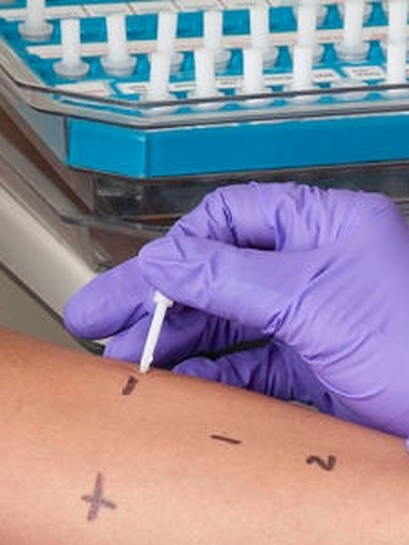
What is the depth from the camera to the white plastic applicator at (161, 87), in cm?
120.1
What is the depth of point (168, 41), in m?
1.246
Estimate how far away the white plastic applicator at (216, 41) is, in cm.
125.6
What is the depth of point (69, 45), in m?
1.232
